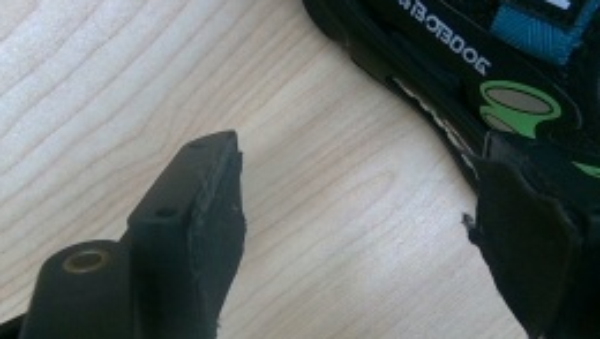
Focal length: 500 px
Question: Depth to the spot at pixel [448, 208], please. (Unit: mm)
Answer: About 178 mm from the camera.

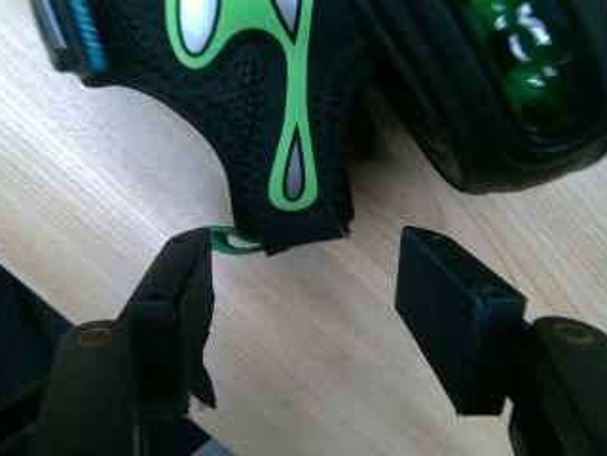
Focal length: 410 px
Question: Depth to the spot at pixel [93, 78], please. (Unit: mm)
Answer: About 81 mm from the camera.

